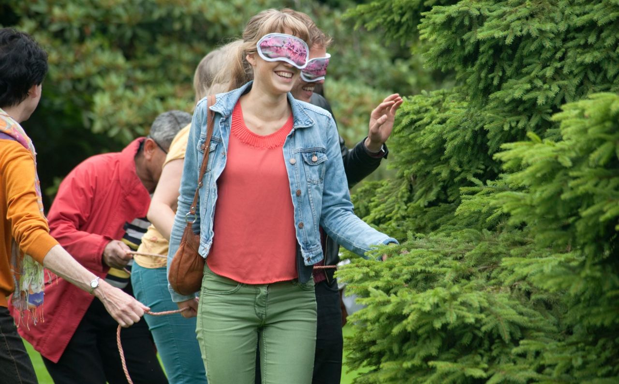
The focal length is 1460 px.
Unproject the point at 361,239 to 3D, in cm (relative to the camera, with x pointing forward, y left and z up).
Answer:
(598, -21, -19)

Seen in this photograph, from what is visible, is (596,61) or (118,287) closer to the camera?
(596,61)

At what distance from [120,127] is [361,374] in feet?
37.5

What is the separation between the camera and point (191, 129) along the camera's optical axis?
609cm

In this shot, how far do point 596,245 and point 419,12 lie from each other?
409 centimetres

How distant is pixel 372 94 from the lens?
2005 cm

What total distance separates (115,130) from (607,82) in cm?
1139

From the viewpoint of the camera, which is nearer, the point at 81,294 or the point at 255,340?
the point at 255,340

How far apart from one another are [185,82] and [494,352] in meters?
14.6

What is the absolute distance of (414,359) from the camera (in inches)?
201

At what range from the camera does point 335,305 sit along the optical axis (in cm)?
723

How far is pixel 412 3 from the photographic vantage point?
8094 mm

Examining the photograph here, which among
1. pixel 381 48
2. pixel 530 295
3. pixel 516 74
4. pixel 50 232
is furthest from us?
pixel 381 48

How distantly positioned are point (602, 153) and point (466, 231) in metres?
2.13

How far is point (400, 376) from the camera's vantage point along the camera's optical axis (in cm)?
527

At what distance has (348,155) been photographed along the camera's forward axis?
25.2ft

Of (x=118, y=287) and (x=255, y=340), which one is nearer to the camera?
(x=255, y=340)

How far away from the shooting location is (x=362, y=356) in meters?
6.10

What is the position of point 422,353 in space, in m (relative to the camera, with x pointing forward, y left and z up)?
(5.05, -0.39, -0.56)

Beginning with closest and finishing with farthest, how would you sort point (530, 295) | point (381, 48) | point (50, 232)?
point (530, 295), point (50, 232), point (381, 48)

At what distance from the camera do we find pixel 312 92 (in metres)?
7.79

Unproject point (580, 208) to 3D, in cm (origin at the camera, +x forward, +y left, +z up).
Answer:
(430, -80, -5)

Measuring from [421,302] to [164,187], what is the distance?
267cm
